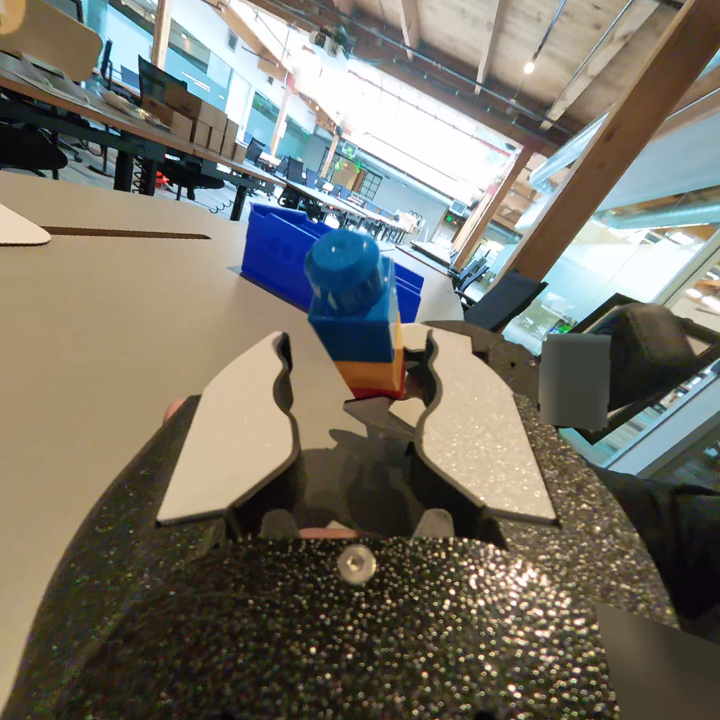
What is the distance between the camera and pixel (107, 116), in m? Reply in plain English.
I'd say 1.36 m.
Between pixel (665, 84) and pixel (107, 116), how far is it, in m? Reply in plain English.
Just about 2.36 m.
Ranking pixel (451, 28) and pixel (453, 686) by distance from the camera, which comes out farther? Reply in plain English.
Pixel (451, 28) is the farther one.
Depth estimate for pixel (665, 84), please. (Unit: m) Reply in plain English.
Close to 1.21 m.
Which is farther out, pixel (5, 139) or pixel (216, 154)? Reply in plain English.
Farther: pixel (216, 154)
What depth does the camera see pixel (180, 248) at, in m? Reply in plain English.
0.45 m or so.
